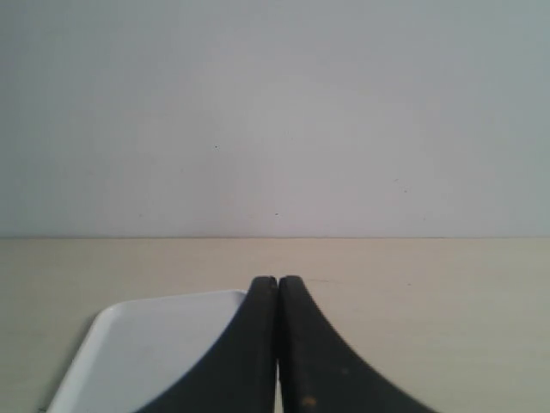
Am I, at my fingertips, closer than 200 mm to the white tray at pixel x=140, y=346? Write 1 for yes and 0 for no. 0
